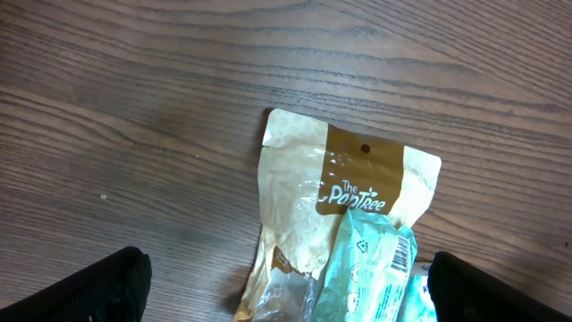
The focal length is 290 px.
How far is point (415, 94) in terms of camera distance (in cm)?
23.1

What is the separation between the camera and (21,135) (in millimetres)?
199

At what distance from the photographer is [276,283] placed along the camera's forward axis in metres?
0.230

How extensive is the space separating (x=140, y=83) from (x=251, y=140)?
87 mm

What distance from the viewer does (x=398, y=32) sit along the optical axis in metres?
0.219

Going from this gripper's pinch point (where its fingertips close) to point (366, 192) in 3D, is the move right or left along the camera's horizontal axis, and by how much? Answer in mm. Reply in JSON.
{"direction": "right", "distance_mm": 59}

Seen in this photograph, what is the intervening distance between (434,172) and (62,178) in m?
0.291

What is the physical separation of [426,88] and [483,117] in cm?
5.9

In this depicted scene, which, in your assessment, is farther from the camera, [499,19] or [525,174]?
[525,174]

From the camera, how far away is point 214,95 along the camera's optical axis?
8.29 inches

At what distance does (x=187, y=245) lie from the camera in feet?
0.762

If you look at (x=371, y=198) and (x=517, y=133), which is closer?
(x=371, y=198)

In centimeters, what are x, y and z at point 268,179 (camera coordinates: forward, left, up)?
(19.8, 1.3, -1.2)

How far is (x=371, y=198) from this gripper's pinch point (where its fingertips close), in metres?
0.134

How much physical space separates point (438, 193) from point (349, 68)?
0.440 ft

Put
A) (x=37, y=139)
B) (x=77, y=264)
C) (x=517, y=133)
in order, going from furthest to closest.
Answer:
(x=517, y=133) > (x=77, y=264) > (x=37, y=139)

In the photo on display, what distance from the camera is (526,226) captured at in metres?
0.273

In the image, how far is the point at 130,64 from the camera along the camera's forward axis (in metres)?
0.199

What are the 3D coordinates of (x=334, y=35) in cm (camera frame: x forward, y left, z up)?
(21.3, -3.5, 9.3)

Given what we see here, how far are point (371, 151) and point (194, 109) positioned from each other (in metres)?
0.134

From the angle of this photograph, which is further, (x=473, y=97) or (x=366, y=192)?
(x=473, y=97)

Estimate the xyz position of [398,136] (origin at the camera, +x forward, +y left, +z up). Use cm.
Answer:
(23.6, -9.0, 2.1)

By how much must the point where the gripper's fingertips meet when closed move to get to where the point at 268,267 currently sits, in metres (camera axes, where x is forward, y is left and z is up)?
(0.139, 0.014, -0.052)

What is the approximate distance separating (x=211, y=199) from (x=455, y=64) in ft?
0.726

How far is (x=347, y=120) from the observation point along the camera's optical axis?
0.228 m

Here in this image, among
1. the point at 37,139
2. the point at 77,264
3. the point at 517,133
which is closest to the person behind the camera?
the point at 37,139

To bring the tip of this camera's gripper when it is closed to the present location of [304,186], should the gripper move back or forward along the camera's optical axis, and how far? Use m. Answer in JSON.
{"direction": "forward", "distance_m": 0.100}
